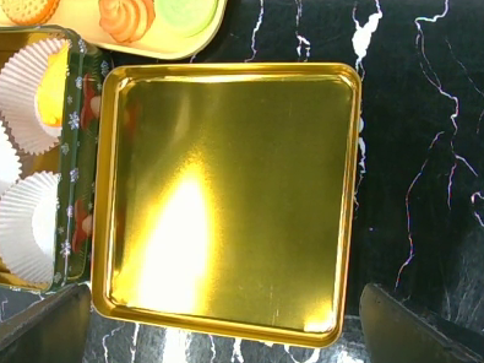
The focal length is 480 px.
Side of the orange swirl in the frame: left.
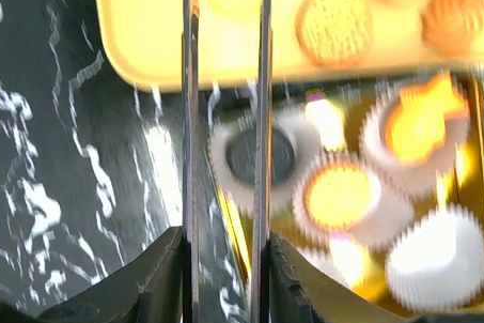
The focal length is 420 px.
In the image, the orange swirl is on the right.
